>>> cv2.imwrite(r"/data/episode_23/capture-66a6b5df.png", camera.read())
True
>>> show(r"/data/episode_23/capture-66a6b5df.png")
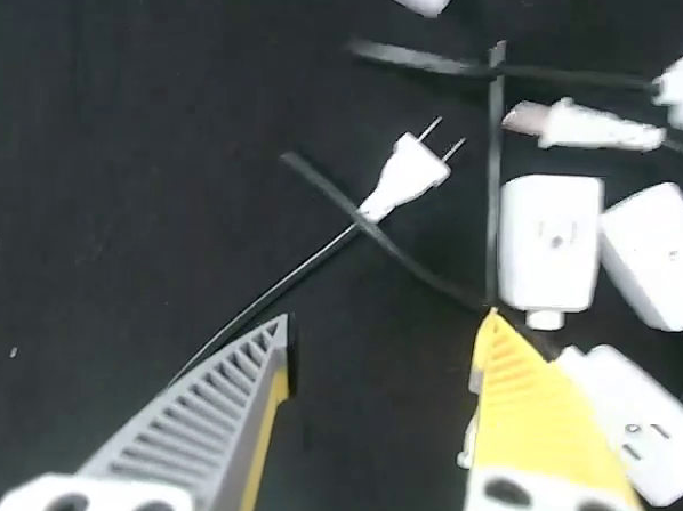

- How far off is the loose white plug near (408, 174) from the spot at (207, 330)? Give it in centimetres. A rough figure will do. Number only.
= 10
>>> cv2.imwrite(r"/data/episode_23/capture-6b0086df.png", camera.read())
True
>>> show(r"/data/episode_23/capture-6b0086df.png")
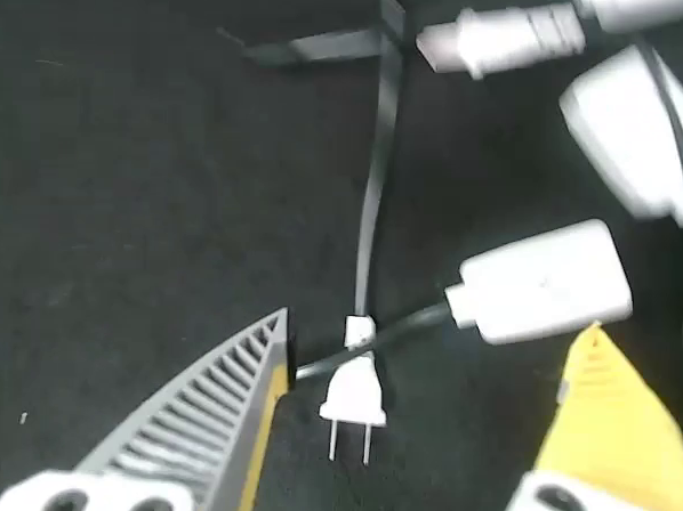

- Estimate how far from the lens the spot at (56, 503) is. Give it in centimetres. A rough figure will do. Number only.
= 7
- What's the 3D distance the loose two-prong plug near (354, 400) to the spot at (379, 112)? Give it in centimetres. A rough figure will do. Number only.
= 12
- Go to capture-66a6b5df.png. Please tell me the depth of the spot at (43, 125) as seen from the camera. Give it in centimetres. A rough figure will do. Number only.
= 22
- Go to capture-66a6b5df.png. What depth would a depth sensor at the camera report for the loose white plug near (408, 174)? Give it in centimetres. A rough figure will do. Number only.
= 20
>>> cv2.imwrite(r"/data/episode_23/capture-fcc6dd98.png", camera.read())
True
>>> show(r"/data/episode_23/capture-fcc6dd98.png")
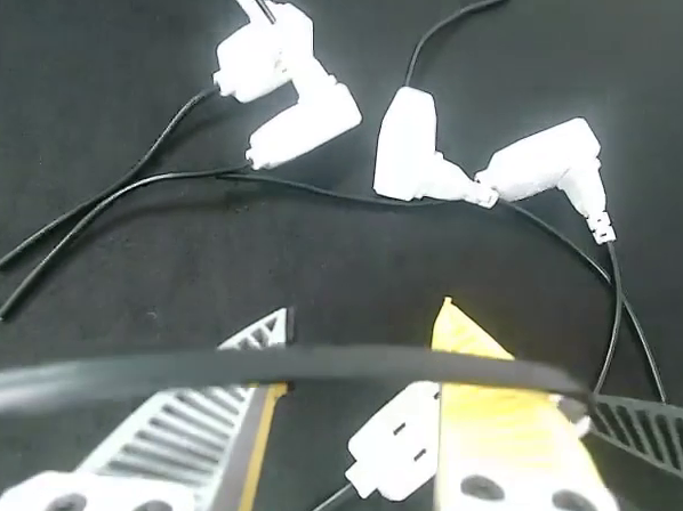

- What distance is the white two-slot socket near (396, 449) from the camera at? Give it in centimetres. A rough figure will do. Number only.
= 20
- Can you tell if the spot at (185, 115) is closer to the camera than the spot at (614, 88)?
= yes
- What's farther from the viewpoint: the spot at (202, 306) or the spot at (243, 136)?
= spot at (243, 136)
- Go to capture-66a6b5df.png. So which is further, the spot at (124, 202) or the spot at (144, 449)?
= spot at (124, 202)
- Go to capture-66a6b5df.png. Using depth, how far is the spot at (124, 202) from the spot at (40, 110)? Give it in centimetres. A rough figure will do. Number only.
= 6
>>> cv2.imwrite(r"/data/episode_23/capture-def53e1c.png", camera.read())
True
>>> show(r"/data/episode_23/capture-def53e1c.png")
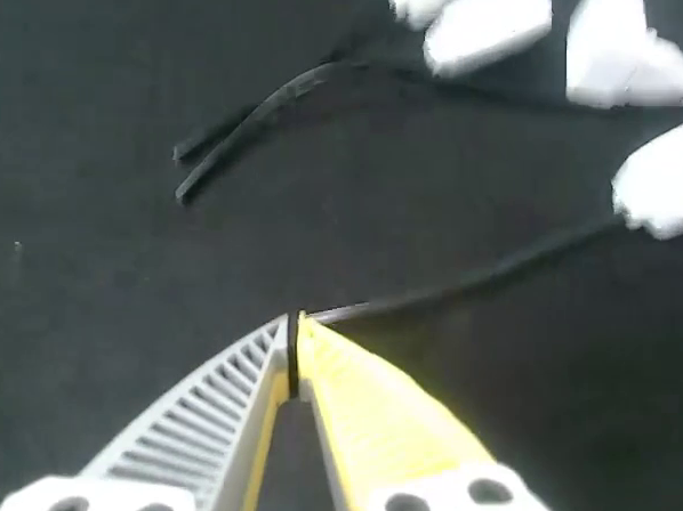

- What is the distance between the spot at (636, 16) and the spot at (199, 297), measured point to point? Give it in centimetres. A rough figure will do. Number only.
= 21
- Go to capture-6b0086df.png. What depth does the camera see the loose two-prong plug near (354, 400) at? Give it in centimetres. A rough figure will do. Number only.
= 20
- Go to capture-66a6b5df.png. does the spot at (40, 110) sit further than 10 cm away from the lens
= yes
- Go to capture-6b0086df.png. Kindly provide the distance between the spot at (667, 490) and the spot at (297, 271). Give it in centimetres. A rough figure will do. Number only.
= 15
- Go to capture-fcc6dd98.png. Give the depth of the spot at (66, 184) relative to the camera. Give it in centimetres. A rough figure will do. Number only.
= 23
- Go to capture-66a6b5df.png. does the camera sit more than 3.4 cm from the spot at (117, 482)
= yes
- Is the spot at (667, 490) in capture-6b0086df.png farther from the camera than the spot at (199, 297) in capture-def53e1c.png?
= no
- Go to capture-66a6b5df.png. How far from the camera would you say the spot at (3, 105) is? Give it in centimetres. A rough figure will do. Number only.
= 22
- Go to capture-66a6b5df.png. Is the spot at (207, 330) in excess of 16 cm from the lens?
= yes
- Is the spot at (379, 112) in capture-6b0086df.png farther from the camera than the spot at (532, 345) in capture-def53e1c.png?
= yes
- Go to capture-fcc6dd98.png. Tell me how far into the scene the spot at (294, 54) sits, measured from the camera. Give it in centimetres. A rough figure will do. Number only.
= 26
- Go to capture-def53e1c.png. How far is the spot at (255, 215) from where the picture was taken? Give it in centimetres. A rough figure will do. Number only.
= 21
